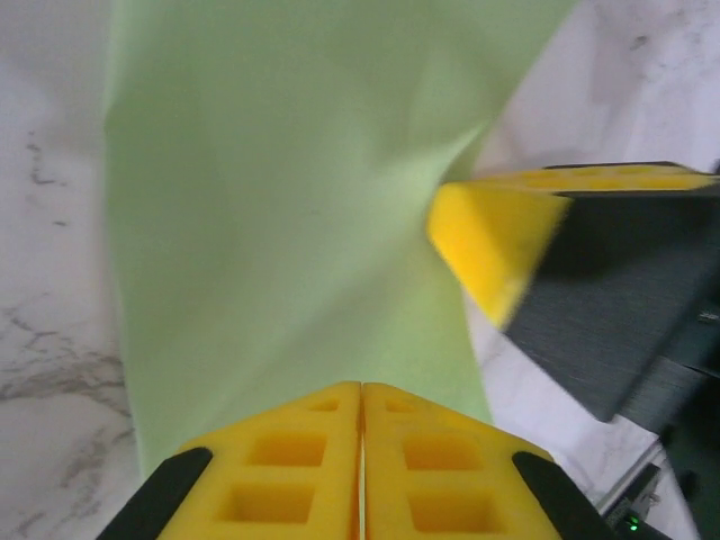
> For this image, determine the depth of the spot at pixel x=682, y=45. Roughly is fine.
0.21 meters
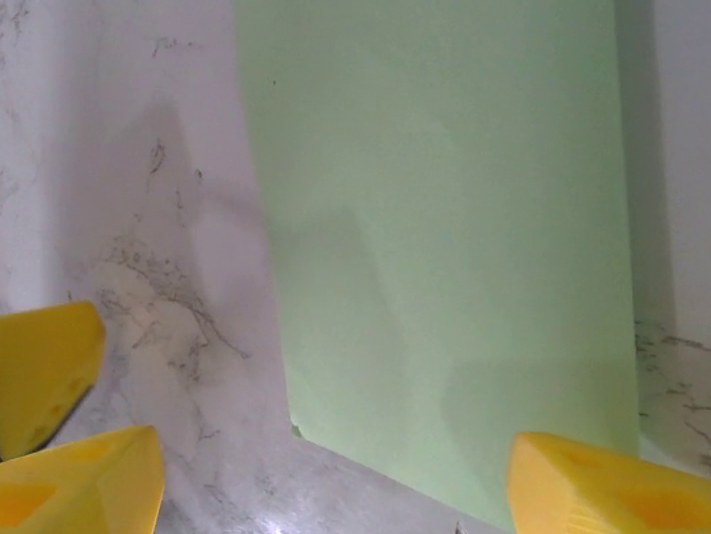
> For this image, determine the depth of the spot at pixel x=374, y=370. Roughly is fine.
0.13 meters
